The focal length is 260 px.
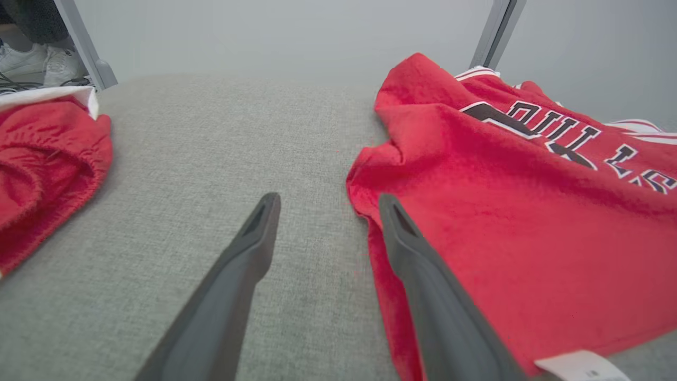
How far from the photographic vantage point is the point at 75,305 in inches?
4.84

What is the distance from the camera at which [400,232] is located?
3.22 inches

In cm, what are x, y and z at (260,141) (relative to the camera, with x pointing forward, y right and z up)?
(22.8, -6.8, 3.7)

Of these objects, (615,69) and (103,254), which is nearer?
(103,254)

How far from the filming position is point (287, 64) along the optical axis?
639mm

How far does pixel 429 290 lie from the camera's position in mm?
66

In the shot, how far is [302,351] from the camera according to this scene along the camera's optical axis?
0.378 ft

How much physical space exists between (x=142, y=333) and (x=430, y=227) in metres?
0.17

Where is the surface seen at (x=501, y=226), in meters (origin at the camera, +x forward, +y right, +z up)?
(0.172, 0.110, -0.030)

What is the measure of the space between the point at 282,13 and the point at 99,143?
20.22 inches

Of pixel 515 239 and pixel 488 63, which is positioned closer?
pixel 515 239

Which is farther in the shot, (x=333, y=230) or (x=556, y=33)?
(x=556, y=33)

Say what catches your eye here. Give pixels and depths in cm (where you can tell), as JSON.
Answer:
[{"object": "small white label", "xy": [576, 365]}, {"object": "red basketball jersey", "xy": [503, 222], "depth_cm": 17.5}]

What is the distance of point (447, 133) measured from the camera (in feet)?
0.67

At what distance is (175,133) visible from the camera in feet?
0.77

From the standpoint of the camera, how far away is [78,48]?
26.87 inches

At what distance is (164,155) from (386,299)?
0.20 metres

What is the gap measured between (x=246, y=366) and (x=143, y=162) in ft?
0.57
